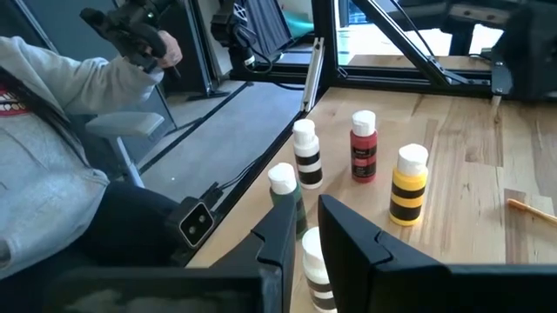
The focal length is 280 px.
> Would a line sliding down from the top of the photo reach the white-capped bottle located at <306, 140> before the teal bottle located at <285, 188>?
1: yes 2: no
1
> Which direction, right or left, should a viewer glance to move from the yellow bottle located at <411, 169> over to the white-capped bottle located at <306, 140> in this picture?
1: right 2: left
2
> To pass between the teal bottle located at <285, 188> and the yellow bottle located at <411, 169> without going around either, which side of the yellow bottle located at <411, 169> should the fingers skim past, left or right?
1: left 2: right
1
